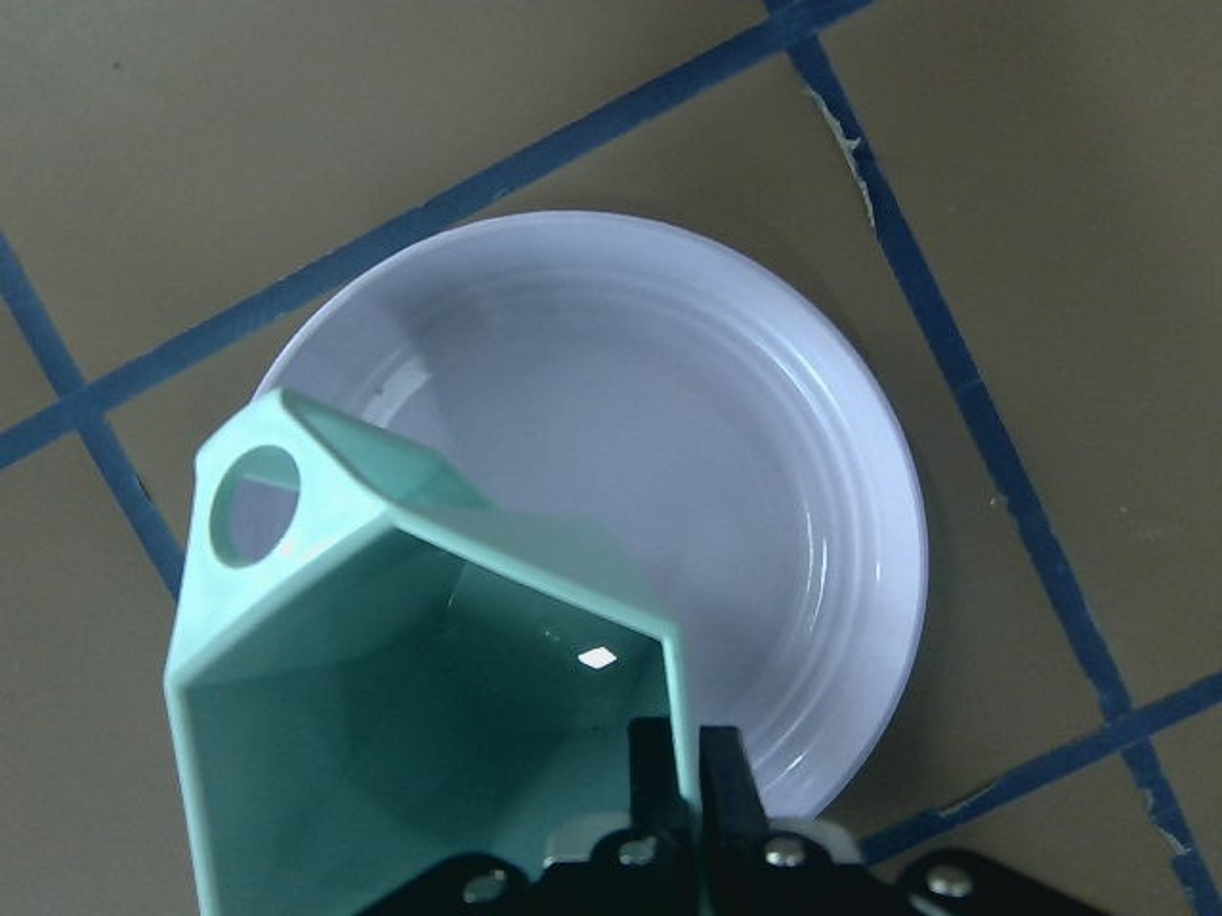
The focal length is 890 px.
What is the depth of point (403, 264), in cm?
24.0
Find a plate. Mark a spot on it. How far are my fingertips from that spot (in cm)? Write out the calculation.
Where the fingertips would meet: pixel (684, 779), depth ≈ 16.0 cm
Plate: pixel (613, 371), depth ≈ 26.3 cm
Forward = object depth - fingertip depth = 26.3 - 16.0 = 10.3 cm
Right of the fingertips ≈ -1.3 cm
Down from the fingertips ≈ -8.4 cm
Straight-line distance = √(forward² + right² + down²) = √(10.3² + (-1.3)² + (-8.4)²) = 13.4 cm
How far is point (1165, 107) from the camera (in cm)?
25.4
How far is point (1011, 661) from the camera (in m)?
0.28
